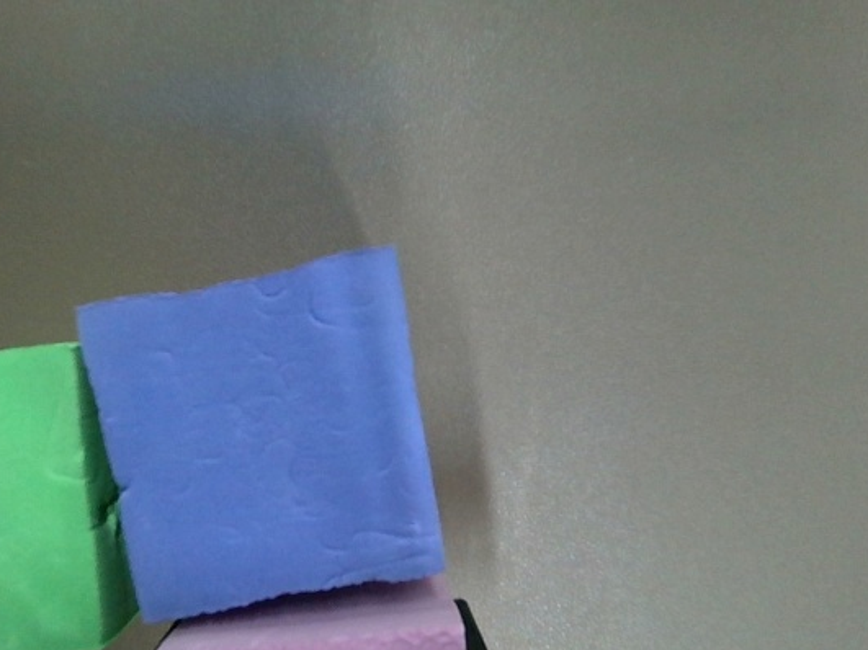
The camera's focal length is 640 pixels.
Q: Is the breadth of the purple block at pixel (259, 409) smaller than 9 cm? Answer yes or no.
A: yes
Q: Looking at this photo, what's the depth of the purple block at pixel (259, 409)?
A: 11.4 cm
